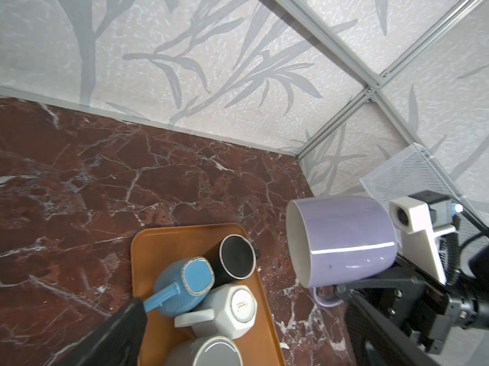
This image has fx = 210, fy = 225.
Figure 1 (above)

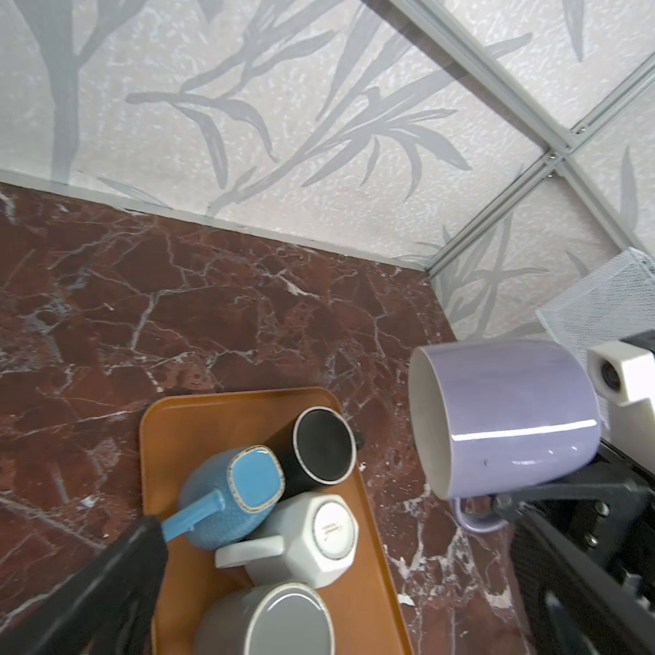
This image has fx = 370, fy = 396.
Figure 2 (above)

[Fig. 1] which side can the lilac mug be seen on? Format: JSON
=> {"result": "right"}
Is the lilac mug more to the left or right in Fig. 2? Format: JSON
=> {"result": "right"}
